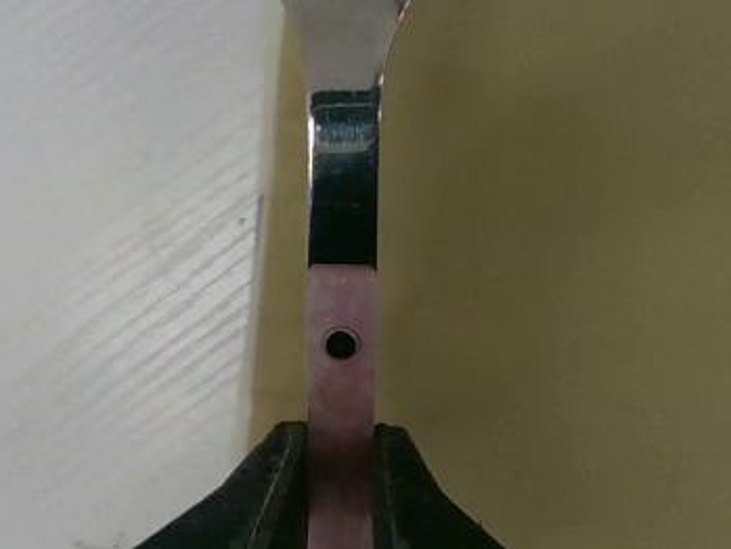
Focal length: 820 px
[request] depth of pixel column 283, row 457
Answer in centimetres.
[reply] Roughly 12 cm.
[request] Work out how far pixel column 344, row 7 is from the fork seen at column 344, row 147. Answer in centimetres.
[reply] That's roughly 2 cm.
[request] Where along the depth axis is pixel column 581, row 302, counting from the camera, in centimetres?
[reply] I'd say 19 cm.
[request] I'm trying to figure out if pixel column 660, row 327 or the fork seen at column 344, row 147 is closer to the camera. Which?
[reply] Closer: the fork seen at column 344, row 147
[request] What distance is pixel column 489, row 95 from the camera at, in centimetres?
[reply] Around 18 cm.
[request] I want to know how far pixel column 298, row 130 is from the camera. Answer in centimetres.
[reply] That's 19 cm.
